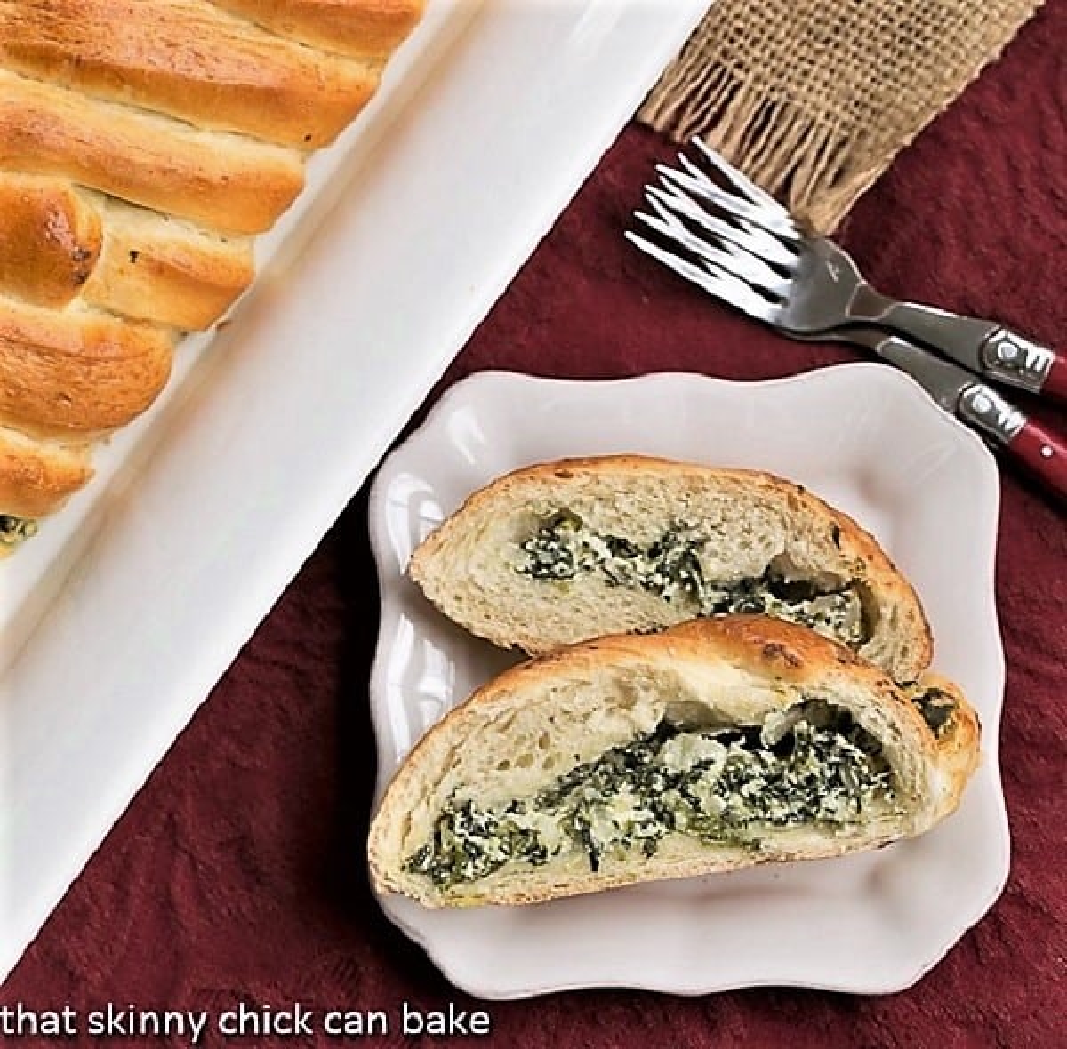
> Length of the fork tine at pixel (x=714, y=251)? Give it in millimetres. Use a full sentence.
The maximum extent of the fork tine at pixel (x=714, y=251) is roughly 47 millimetres.
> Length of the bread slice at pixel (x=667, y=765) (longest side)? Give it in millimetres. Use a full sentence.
The estimate for the length of the bread slice at pixel (x=667, y=765) is 153 millimetres.
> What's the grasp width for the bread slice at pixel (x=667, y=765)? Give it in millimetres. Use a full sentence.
The real-world width of the bread slice at pixel (x=667, y=765) is close to 60 millimetres.
